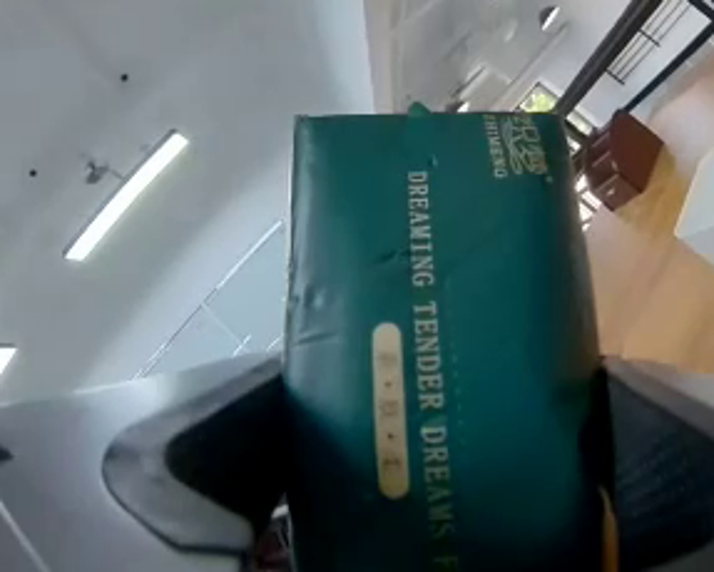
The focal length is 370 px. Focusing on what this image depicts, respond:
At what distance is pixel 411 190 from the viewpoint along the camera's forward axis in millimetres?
97

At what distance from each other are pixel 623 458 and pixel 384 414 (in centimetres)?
6.4

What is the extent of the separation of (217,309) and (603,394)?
3.898 metres

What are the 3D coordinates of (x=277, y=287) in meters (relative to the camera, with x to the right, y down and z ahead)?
(-0.744, 0.023, 3.661)

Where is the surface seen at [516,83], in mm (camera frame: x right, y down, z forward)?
(2591, -3301, 5223)

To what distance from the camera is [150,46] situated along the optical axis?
2.518 metres

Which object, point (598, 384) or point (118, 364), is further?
point (118, 364)

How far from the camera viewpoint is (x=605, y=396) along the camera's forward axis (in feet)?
0.301

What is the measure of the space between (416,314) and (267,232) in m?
3.755

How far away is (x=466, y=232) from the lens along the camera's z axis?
0.094m

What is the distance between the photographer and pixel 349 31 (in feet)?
6.638

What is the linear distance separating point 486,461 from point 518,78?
6.721 meters

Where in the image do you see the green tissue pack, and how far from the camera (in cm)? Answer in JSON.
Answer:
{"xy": [439, 433], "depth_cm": 8.9}

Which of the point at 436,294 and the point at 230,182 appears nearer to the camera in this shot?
the point at 436,294

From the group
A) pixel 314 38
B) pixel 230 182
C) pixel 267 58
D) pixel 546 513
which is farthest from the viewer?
pixel 230 182

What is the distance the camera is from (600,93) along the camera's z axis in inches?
207.33

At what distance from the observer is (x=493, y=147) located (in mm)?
93

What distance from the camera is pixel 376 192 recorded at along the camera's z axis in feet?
0.326
